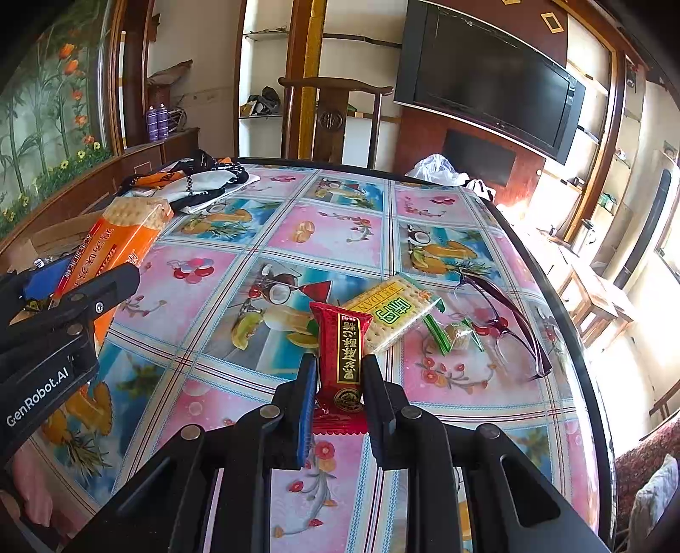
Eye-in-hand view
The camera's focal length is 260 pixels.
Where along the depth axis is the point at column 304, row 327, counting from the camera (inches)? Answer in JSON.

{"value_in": 8.2}

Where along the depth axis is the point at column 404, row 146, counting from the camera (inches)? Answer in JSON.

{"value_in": 51.2}

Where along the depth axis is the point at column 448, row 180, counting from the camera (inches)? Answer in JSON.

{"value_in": 46.1}

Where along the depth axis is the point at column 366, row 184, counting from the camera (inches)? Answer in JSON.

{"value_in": 18.2}

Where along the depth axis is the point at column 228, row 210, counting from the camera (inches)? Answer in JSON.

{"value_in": 13.7}

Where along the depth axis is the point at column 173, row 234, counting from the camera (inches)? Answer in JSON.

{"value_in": 11.5}

